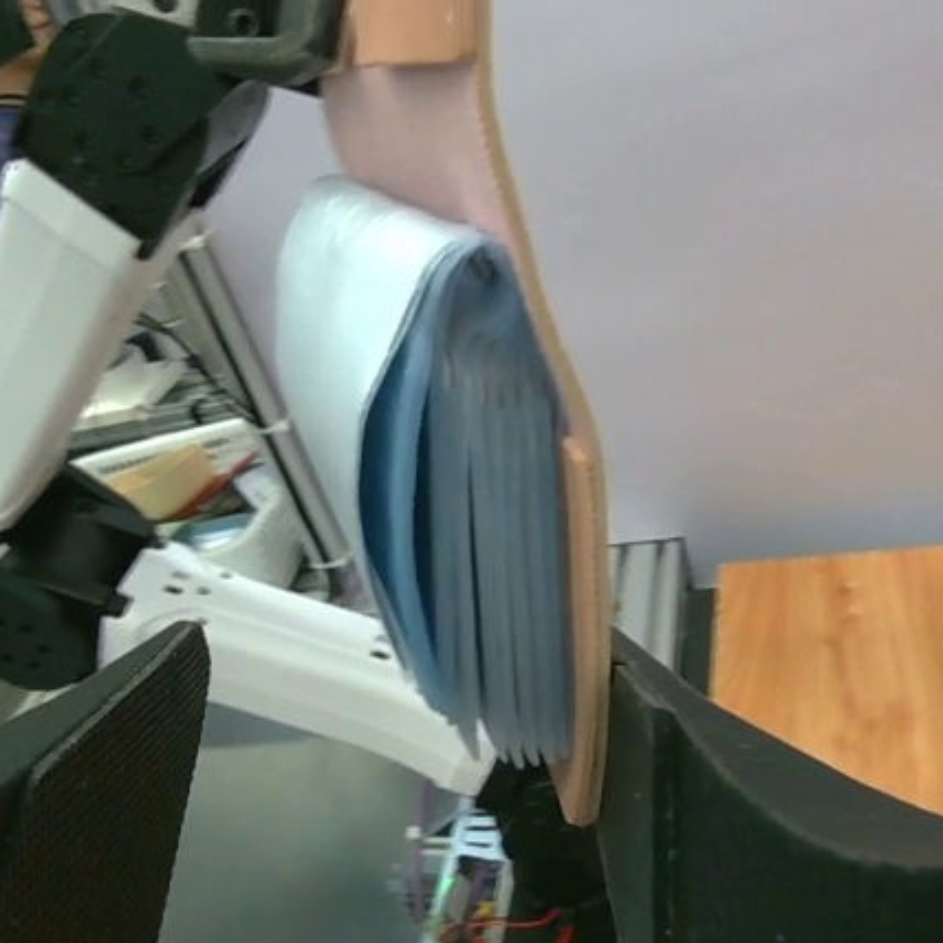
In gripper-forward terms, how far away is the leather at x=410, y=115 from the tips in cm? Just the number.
2.5
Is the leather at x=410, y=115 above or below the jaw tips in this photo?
Above.
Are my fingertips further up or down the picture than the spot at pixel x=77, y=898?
Up.
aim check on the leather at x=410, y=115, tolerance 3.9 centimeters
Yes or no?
No.
